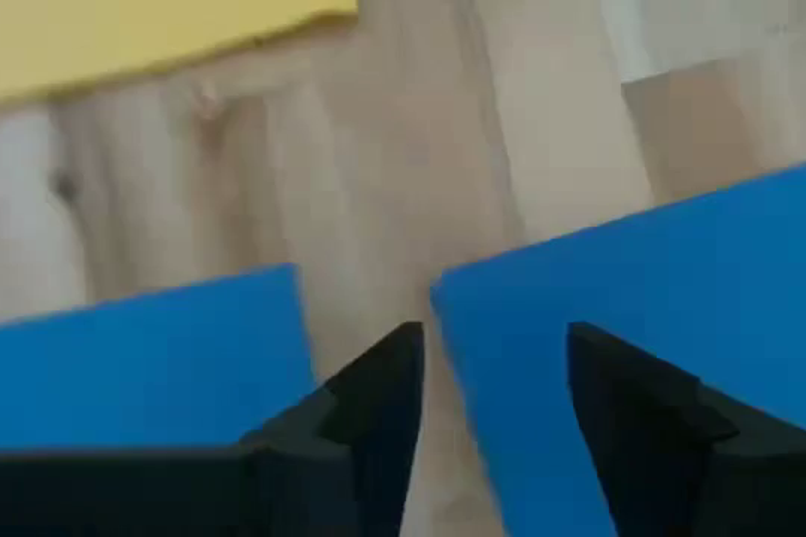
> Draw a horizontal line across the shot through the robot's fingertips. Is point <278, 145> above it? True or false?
true
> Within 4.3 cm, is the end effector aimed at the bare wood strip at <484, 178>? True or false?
true
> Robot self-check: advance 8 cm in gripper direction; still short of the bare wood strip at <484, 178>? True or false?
false
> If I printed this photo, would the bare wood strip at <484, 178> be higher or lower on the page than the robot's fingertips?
higher
